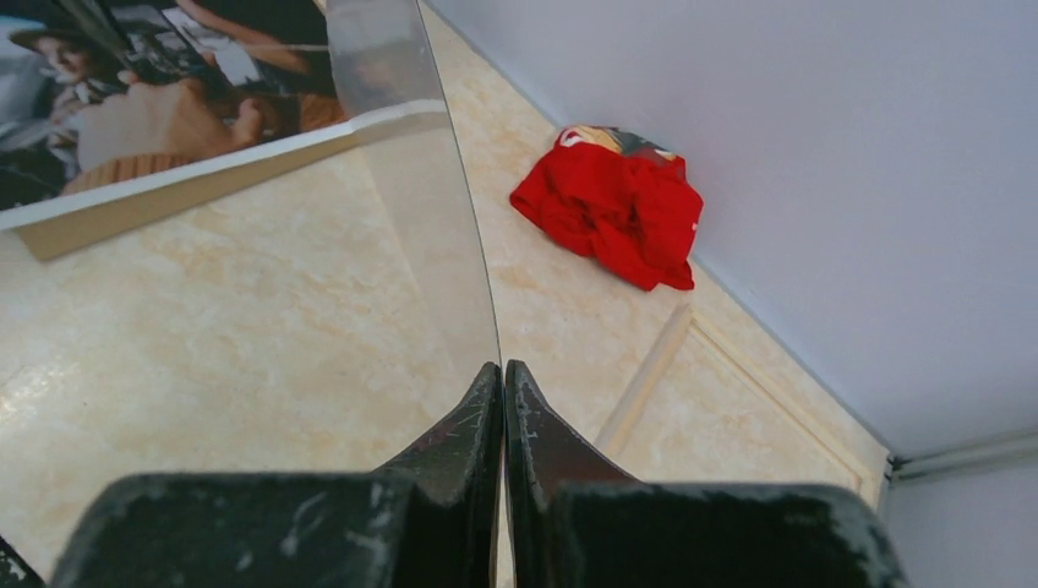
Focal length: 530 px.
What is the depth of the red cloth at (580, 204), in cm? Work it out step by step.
Actual span ≈ 23.4 cm
Opposite edges: (514, 190), (694, 230)
Span in pixels = sqrt((694 - 514)^2 + (230 - 190)^2) = 184 px
Distance from the camera = focal length * actual span / span in pixels = 530 * 23.4 / 184 = 67.4 cm
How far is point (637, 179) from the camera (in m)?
0.66
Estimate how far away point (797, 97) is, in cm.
60.4
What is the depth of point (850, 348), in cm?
73.3
